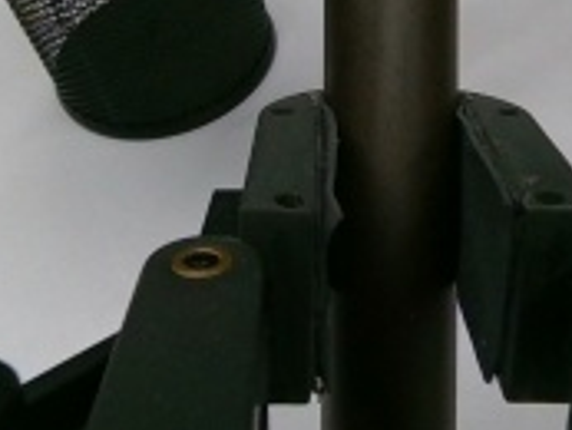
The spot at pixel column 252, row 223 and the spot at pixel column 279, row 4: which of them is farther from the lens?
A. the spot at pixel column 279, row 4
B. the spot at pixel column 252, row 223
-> A
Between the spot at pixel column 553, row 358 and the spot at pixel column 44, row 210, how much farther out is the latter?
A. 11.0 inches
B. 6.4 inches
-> B
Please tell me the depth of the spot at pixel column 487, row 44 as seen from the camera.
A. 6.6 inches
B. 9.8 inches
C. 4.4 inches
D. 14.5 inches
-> B
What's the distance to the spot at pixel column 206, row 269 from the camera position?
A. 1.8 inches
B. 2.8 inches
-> B
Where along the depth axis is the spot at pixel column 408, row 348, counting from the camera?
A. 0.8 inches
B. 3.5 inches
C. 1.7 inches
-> B
